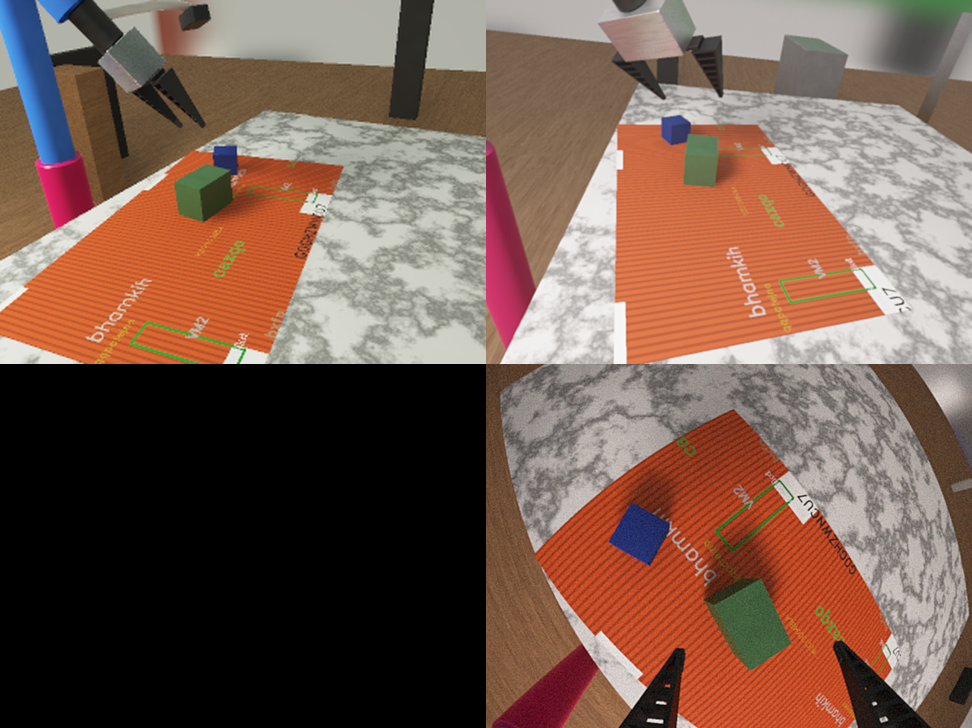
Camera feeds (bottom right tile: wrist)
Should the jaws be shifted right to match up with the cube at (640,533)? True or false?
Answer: False.
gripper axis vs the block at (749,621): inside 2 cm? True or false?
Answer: False.
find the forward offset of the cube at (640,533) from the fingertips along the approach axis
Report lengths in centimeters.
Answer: ~10.0 cm.
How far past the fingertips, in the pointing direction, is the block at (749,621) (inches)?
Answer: ~2.6 in.
